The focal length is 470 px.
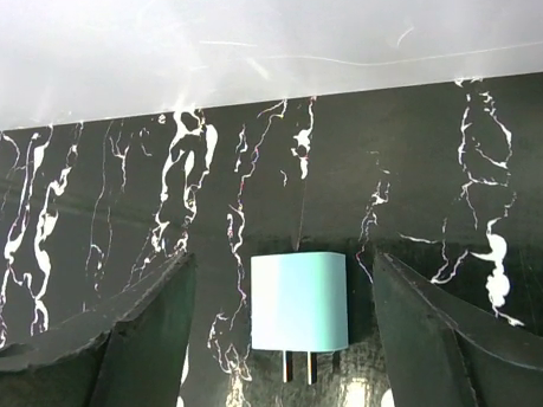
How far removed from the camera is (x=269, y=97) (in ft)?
0.844

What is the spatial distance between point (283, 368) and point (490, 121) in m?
0.147

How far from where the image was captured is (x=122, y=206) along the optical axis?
0.311 meters

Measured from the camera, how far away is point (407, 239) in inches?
8.09

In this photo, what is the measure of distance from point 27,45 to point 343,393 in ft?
0.734

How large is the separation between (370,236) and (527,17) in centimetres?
10.8

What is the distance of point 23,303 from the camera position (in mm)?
351

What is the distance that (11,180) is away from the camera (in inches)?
15.39

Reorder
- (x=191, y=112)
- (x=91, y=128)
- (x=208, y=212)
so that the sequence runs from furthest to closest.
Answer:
(x=91, y=128) > (x=191, y=112) > (x=208, y=212)

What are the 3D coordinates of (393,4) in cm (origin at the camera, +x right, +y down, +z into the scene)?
(4.2, -6.9, 15.7)

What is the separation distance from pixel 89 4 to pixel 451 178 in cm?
16.5

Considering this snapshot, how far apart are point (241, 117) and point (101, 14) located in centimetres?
9.9

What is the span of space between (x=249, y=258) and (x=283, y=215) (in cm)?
3.0

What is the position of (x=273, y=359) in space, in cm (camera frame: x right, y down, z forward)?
(0.1, 7.7, 23.0)

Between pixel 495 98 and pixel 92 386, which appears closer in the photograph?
pixel 92 386

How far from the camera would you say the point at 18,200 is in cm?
37.9

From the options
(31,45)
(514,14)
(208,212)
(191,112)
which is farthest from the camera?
(191,112)

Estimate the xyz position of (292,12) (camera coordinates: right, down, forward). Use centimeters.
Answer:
(0.8, -7.1, 17.1)

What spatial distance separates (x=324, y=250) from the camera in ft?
0.741

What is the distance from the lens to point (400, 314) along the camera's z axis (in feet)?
0.374

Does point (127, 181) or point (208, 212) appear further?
point (127, 181)

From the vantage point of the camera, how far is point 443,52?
18.3cm

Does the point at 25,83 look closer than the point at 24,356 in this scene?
No
